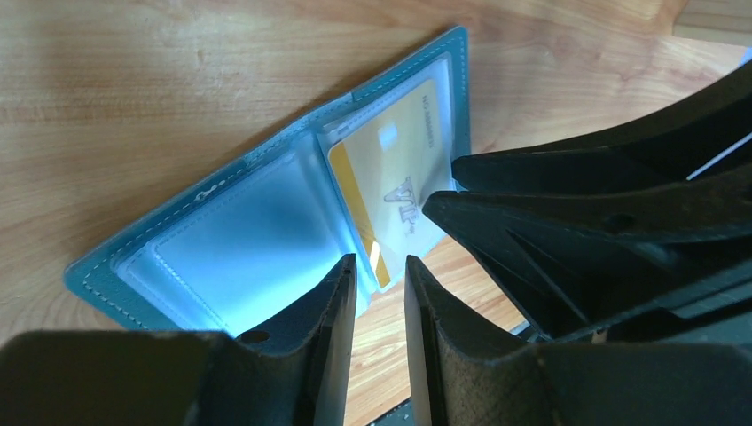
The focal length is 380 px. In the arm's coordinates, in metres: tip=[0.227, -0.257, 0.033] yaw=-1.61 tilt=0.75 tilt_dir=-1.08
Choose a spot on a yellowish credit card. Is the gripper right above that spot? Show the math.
Yellowish credit card: at (390, 160)
Spot straight below the gripper: (346, 235)
Gap right in the image ≈ 0.022 m
Gap up in the image ≈ 0.030 m
Image right, in the arm's axes = (cos(yaw), sin(yaw)) = (cos(-1.61), sin(-1.61)) = (-0.039, -0.999)
Image up, in the arm's axes = (-sin(yaw), cos(yaw)) = (0.999, -0.039)
Move = gap right × image right + gap up × image up = 0.022 × (-0.039, -0.999) + 0.030 × (0.999, -0.039) = (0.029, -0.023) m
Target = tip + move = (0.227, -0.257) + (0.029, -0.023) = (0.256, -0.280) m
Length of the move = √(0.029² + (-0.023)²) = 0.037 m
Lined up (within 0.02 m)? 0.037 ≥ 0.02, so no
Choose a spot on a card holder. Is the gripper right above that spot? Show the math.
Card holder: at (228, 252)
Spot straight below the gripper: (346, 235)
Gap right in the image ≈ -0.048 m
Gap up in the image ≈ 0.012 m (measured parallel to the ground, though from here the point appears below the landing spot)
Image right, in the arm's axes = (cos(yaw), sin(yaw)) = (cos(-1.61), sin(-1.61)) = (-0.039, -0.999)
Image up, in the arm's axes = (-sin(yaw), cos(yaw)) = (0.999, -0.039)
Move = gap right × image right + gap up × image up = -0.048 × (-0.039, -0.999) + 0.012 × (0.999, -0.039) = (0.014, 0.047) m
Target = tip + move = (0.227, -0.257) + (0.014, 0.047) = (0.241, -0.210) m
Length of the move = √(0.014² + 0.047²) = 0.049 m
Lined up (within 0.02 m)? 0.049 ≥ 0.02, so no
